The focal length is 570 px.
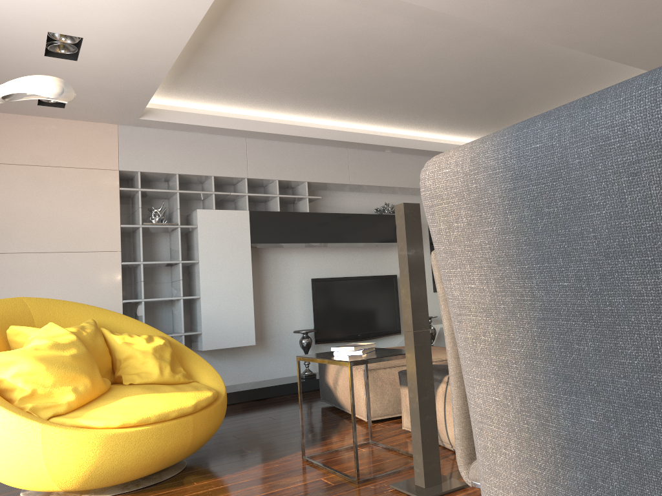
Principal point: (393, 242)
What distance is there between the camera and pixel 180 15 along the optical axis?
3180mm

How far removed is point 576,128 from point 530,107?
228 inches

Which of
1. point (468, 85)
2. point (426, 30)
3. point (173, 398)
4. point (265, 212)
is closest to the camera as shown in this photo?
point (173, 398)

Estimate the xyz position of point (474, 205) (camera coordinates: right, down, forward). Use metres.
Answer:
(0.06, -0.03, 0.44)

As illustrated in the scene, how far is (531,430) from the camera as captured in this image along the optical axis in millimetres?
440

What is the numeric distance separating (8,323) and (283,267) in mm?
3067

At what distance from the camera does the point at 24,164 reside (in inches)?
176

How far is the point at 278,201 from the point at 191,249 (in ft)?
3.13

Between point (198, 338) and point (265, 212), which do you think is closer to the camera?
point (198, 338)

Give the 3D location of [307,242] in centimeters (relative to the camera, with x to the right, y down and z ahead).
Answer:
(-87, 0, 577)

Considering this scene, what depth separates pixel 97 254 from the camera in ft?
15.4

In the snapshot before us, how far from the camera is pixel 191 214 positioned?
5.37m

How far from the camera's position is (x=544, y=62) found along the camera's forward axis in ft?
15.4

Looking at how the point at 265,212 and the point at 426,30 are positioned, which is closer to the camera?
the point at 426,30

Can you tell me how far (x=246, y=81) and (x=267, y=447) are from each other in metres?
2.86

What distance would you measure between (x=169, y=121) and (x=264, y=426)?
2.72 meters

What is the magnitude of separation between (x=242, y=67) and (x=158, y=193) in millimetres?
1506

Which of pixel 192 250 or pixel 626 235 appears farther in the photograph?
pixel 192 250

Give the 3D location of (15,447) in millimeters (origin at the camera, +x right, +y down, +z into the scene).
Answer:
(-1570, 851, 2359)

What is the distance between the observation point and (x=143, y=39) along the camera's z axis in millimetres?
3431

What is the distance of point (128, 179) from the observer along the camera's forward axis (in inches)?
206

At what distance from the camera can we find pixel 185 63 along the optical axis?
424cm

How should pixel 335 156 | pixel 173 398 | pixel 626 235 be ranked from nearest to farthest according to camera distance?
pixel 626 235 < pixel 173 398 < pixel 335 156
